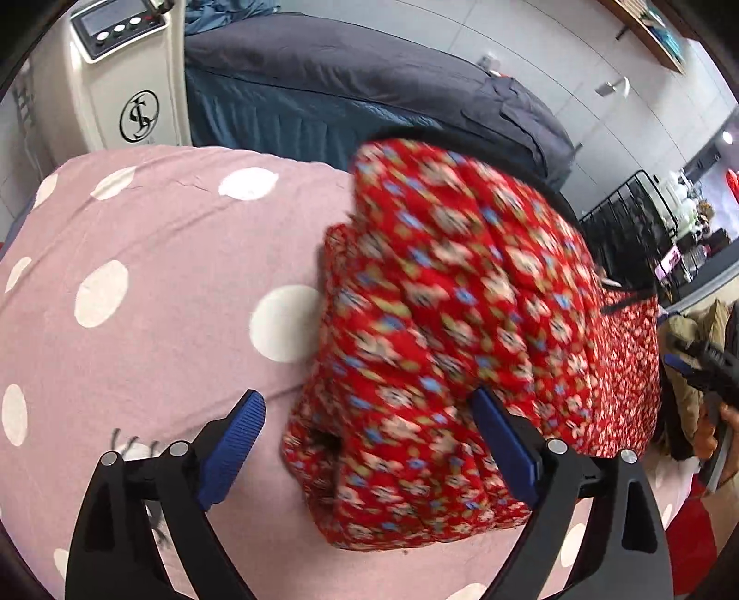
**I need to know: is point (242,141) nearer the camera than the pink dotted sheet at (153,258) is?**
No

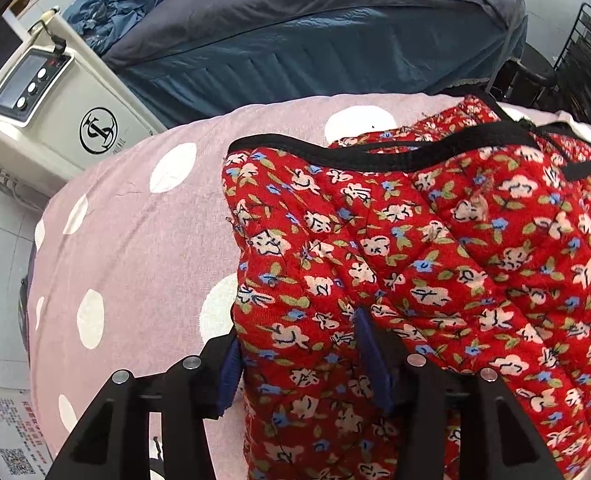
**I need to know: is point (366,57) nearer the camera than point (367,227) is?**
No

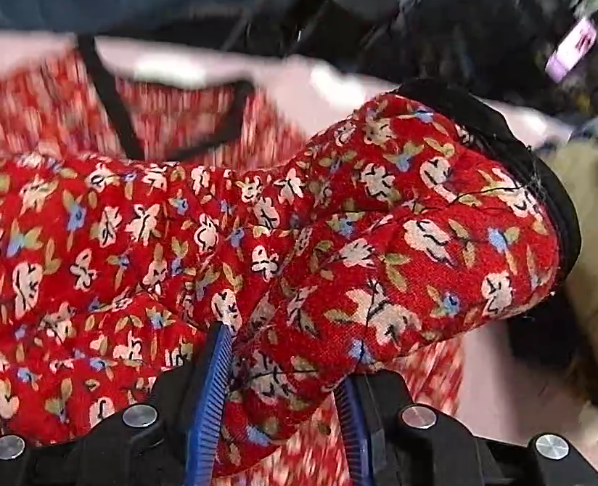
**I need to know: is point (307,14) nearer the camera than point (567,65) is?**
No

